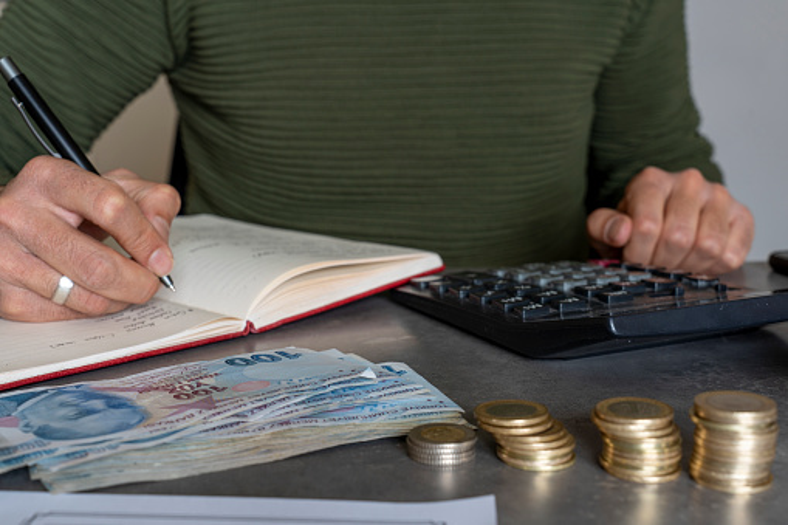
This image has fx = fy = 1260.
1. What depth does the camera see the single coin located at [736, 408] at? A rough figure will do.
The single coin located at [736, 408] sits about 391 mm away.
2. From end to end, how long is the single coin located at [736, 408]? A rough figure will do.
Maybe 25 mm.
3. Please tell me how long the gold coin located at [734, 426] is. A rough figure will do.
About 26 mm, I think.
